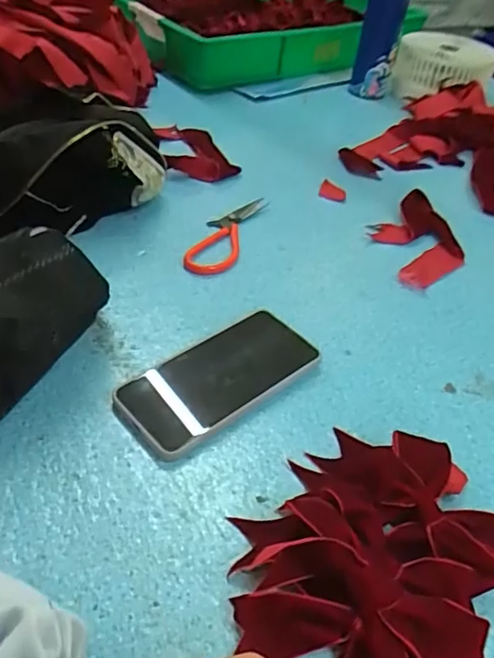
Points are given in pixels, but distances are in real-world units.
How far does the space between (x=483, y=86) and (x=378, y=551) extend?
80.5cm

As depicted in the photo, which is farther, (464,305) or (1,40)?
(1,40)

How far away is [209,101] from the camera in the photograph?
860 millimetres

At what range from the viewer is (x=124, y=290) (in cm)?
52.1

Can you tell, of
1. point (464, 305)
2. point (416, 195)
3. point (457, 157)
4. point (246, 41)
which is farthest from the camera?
point (246, 41)

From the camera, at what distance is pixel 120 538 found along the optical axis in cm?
34.6

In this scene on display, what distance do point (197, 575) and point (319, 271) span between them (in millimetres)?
336

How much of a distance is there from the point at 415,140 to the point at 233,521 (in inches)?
25.01

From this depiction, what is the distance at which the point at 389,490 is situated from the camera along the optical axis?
1.209ft

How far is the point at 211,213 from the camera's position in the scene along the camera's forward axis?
626 millimetres

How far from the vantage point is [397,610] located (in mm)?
302

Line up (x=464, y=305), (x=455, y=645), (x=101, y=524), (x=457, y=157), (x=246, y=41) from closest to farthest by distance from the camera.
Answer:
(x=455, y=645) < (x=101, y=524) < (x=464, y=305) < (x=457, y=157) < (x=246, y=41)

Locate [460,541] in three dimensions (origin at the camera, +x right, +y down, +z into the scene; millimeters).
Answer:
(132, 132, 344)

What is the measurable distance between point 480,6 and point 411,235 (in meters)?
0.749

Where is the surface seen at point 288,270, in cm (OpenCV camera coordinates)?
(4.2, -6.0, 57.3)

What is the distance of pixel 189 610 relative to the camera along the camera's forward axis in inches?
12.54

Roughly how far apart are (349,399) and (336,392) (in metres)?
0.012

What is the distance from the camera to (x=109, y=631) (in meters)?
0.306

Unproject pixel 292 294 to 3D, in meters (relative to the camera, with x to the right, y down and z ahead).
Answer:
(0.044, -0.034, 0.541)

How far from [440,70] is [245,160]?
15.40 inches

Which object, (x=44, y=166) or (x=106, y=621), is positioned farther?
(x=44, y=166)

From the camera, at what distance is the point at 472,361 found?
1.631ft

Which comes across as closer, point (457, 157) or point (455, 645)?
point (455, 645)
